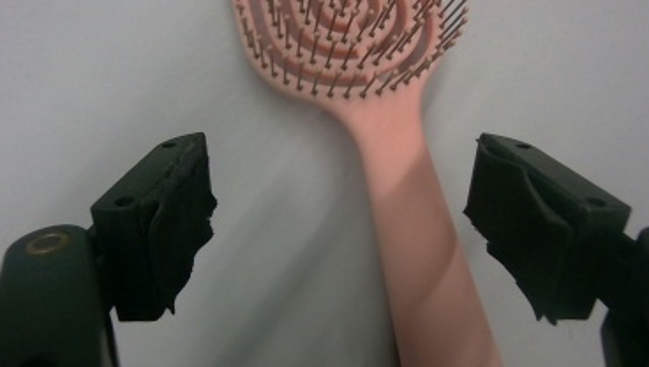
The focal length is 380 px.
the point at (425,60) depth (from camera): 13.4cm.
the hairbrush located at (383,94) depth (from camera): 13.0cm.
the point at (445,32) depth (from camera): 14.0cm.
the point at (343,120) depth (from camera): 13.0cm.
